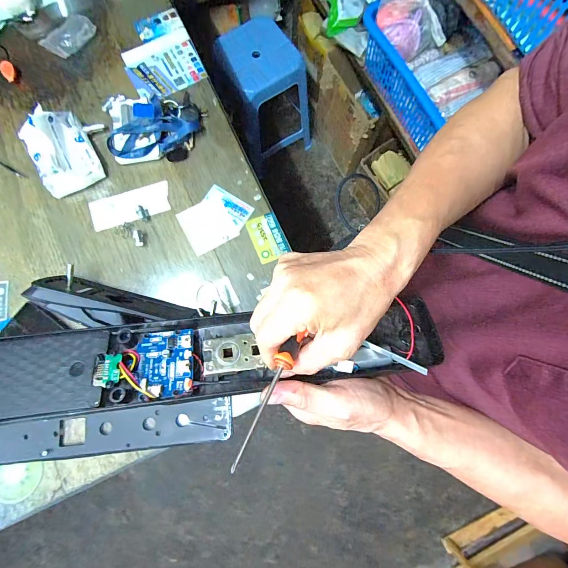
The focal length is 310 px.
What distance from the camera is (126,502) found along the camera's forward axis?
4.160 feet

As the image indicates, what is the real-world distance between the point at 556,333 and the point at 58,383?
0.362 m

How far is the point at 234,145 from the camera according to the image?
590mm

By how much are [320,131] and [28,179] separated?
3.828 feet

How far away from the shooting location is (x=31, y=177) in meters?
0.582

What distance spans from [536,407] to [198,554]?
5.111 feet

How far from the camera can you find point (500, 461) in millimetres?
269

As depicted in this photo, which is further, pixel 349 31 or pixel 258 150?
pixel 258 150

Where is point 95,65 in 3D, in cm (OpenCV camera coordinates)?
(-37.8, -43.7, 61.6)

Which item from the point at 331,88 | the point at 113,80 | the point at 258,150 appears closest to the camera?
the point at 113,80

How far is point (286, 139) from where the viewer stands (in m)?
1.316

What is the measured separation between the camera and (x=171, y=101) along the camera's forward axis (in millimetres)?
565

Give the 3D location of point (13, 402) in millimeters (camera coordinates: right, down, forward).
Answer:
(-212, 93, 242)

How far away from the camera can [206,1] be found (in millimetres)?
1068

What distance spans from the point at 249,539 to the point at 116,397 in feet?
4.447

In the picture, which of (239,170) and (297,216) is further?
(297,216)

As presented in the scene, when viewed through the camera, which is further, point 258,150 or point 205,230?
point 258,150

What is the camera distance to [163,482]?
1256mm

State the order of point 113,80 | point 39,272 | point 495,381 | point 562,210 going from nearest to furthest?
point 562,210 → point 495,381 → point 39,272 → point 113,80

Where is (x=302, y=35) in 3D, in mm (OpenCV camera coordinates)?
(73, -1001, 1243)

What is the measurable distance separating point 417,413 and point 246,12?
146.0cm

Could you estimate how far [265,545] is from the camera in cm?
123.5

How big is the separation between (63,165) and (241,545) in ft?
4.763
